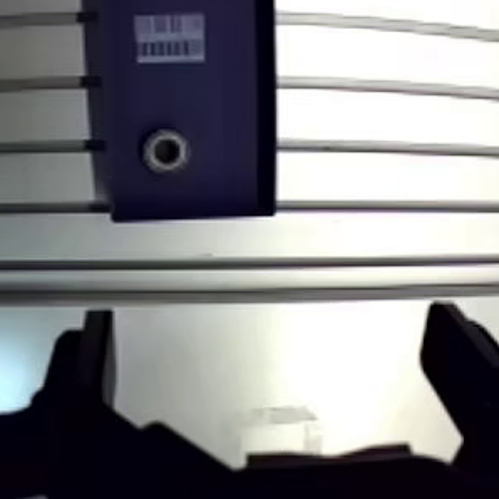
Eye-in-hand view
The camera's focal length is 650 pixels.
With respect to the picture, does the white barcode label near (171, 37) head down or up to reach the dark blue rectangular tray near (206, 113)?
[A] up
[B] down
[B] down
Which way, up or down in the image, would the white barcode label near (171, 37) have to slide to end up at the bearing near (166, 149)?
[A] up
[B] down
[B] down
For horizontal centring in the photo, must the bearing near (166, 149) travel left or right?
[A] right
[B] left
[A] right
